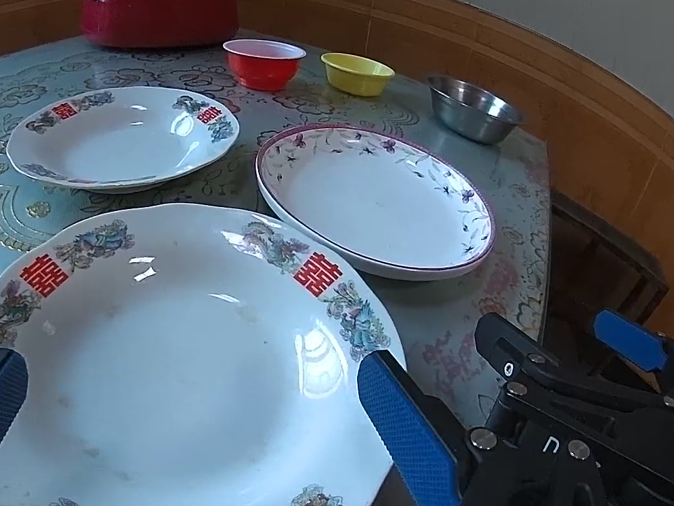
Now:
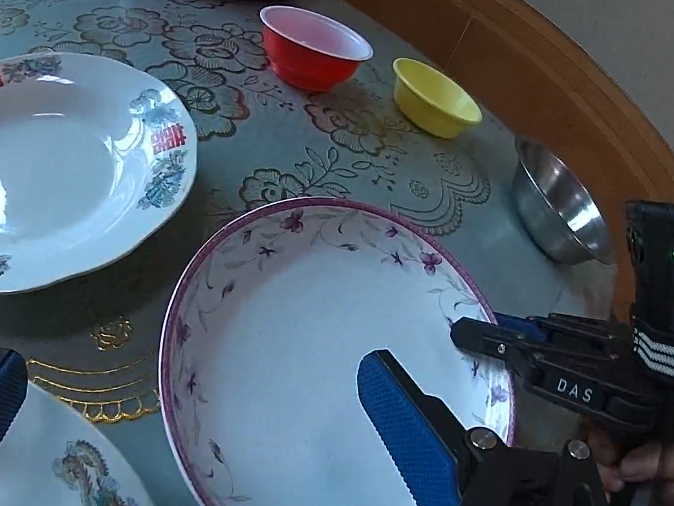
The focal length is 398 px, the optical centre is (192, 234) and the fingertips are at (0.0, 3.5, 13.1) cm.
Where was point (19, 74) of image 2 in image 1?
[85, 105]
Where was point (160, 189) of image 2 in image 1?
[221, 133]
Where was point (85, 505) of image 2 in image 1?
[268, 258]
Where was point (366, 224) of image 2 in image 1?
[341, 136]
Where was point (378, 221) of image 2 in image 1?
[348, 132]
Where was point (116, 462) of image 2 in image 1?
[276, 225]
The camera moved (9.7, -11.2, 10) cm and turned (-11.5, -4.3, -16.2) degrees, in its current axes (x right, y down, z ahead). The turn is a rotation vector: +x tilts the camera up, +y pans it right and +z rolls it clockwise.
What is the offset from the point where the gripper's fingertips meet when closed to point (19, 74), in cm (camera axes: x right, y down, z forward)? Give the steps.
In image 1: (85, 105)
Lens distortion: too large to triangulate
Depth ≈ 25.7 cm
Right of the camera ≈ -12.7 cm
Down from the camera ≈ -11.8 cm
Offset = (right, down, depth) − fingertips = (-12.7, -11.8, 25.7) − (0.0, 3.5, 13.1) = (-12.7, -15.3, 12.6) cm
Between the fingers? no
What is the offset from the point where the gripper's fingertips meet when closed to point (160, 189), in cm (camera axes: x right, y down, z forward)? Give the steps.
In image 1: (221, 133)
Lens distortion: small
With the camera's turn undone = (221, 133) rotated by (11.5, 4.3, 16.2) degrees = (296, 60)
Shift in x = 296 − 160 = 136 px
Pixels from centre = 296 − 192 = 104 px
Depth = (focal length × move right − pixels from centre × move ahead) ÷ shift = (398 × 9.7 − 104 × 10) ÷ 136 = (3860.6 − 1040) ÷ 136 = 2820.6 ÷ 136 = 20.7 cm
Right of the camera = (x − centre x) × depth ÷ focal length = (160 − 192) × 20.7 ÷ 398 = -1.7 cm
Down from the camera = (y − centre y) × depth ÷ focal length = (189 − 234) × 20.7 ÷ 398 = -2.3 cm
Offset = (right, down, depth) − fingertips = (-1.7, -2.3, 20.7) − (0.0, 3.5, 13.1) = (-1.7, -5.8, 7.6) cm
Between the fingers? no
